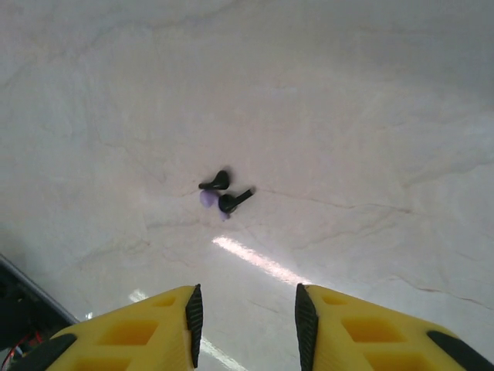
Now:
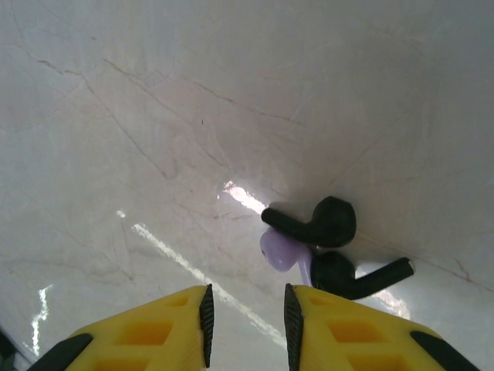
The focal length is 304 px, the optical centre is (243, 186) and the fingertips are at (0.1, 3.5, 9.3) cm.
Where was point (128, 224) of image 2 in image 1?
[146, 212]
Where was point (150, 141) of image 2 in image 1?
[152, 168]
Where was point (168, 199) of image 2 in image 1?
[163, 193]
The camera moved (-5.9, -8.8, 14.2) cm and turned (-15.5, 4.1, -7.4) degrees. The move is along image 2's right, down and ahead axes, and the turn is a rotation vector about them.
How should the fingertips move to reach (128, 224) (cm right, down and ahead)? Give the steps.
Match in image 1: (146, 212)
Lens distortion: small
With the camera's turn undone = (146, 212) rotated by (15.5, -4.1, 7.4) degrees = (122, 114)
Shift in y = 114 - 224 = -110 px
Pixels from centre = 114 - 186 = -72 px
Depth = (focal length * move down - pixels from centre * move ahead) / shift = (304 * (-8.8) - (-72) * 14.2) / (-110) = (-2675.2 - (-1022.4)) / (-110) = -1652.8 / (-110) = 15.0 cm
Right of the camera = (x - centre x) * depth / focal length = (128 - 243) * 15.0 / 304 = -5.7 cm
Down from the camera = (y - centre y) * depth / focal length = (224 - 186) * 15.0 / 304 = 1.9 cm
Offset = (right, down, depth) - fingertips = (-5.7, 1.9, 15.0) - (0.1, 3.5, 9.3) = (-5.8, -1.6, 5.7) cm
Between the fingers? no
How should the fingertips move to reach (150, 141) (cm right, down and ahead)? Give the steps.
Match in image 1: (152, 168)
Lens distortion: small
With the camera's turn undone = (152, 168) rotated by (15.5, -4.1, 7.4) degrees = (130, 66)
Shift in y = 66 - 141 = -75 px
Pixels from centre = 66 - 186 = -120 px
Depth = (focal length * move down - pixels from centre * move ahead) / shift = (304 * (-8.8) - (-120) * 14.2) / (-75) = (-2675.2 - (-1704)) / (-75) = -971.2 / (-75) = 12.9 cm
Right of the camera = (x - centre x) * depth / focal length = (150 - 243) * 12.9 / 304 = -3.9 cm
Down from the camera = (y - centre y) * depth / focal length = (141 - 186) * 12.9 / 304 = -1.9 cm
Offset = (right, down, depth) - fingertips = (-3.9, -1.9, 12.9) - (0.1, 3.5, 9.3) = (-4.0, -5.4, 3.6) cm
Between the fingers? no
